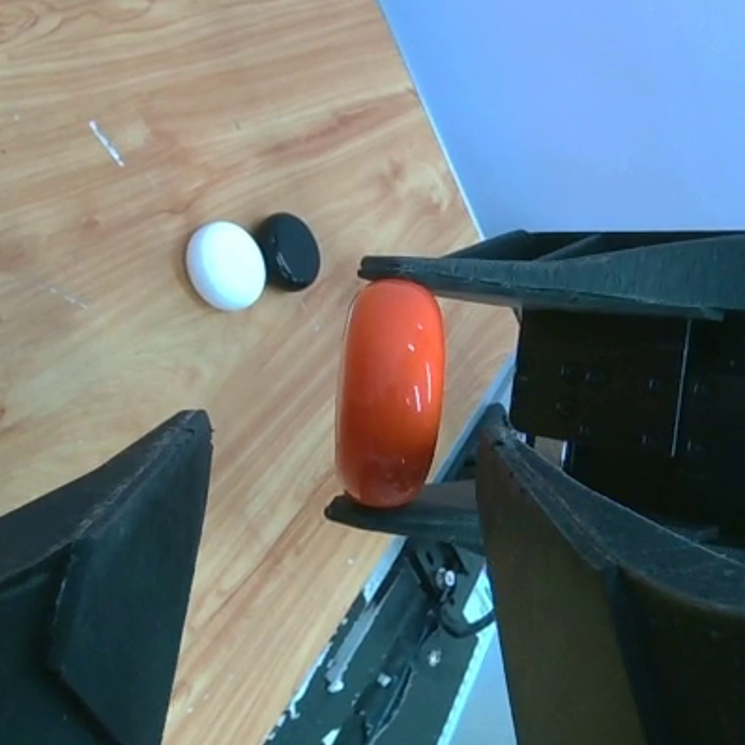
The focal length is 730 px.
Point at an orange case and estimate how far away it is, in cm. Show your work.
Pixel: (392, 392)
Edge pixels: (380, 508), (402, 281)
Span in pixels = sqrt((402 - 380)^2 + (508 - 281)^2) = 228 px
Actual span: about 4.6 cm
Depth = focal length * actual span / span in pixels = 730 * 4.6 / 228 = 14.7 cm
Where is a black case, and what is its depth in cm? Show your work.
Pixel: (291, 249)
Edge pixels: (277, 215), (300, 288)
Span in pixels = sqrt((300 - 277)^2 + (288 - 215)^2) = 77 px
Actual span: about 4.6 cm
Depth = focal length * actual span / span in pixels = 730 * 4.6 / 77 = 43.6 cm
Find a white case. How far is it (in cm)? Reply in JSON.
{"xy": [225, 264], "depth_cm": 39.2}
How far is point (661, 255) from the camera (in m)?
0.17
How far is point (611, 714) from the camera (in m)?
0.07
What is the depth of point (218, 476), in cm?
37.8
